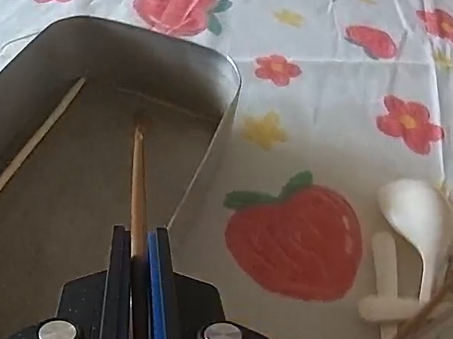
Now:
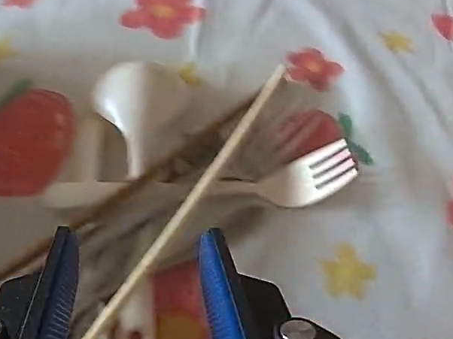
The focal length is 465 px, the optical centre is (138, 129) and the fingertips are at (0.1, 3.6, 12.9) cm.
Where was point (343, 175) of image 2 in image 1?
out of view
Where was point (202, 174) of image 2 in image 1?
out of view
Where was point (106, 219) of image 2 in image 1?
[416, 333]
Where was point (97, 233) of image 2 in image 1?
out of view
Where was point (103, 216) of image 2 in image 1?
[416, 330]
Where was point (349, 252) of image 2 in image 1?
out of view
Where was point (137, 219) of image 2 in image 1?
[433, 334]
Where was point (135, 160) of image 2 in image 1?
[429, 279]
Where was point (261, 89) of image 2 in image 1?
out of view
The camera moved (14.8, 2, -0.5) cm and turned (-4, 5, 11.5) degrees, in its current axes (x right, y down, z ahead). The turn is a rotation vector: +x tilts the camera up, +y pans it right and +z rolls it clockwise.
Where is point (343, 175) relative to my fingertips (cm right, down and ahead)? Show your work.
In image 1: out of view, so can't triangulate
Estimated depth ≈ 20.4 cm
Right of the camera ≈ 9.7 cm
Down from the camera ≈ 2.2 cm
From the fingertips = (right, down, depth) - fingertips = (9.7, 2.2, 20.4) - (0.1, 3.6, 12.9) = (9.6, -1.4, 7.5) cm
Between the fingers? no
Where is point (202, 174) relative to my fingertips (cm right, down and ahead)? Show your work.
In image 1: out of view, so can't triangulate
Estimated depth ≈ 22.3 cm
Right of the camera = (x - centre x) × depth / focal length = (202 - 138) × 22.3 / 465 = 3.1 cm
Down from the camera = (y - centre y) × depth / focal length = (174 - 129) × 22.3 / 465 = 2.2 cm
From the fingertips = (right, down, depth) - fingertips = (3.1, 2.2, 22.3) - (0.1, 3.6, 12.9) = (3.0, -1.4, 9.4) cm
Between the fingers? no
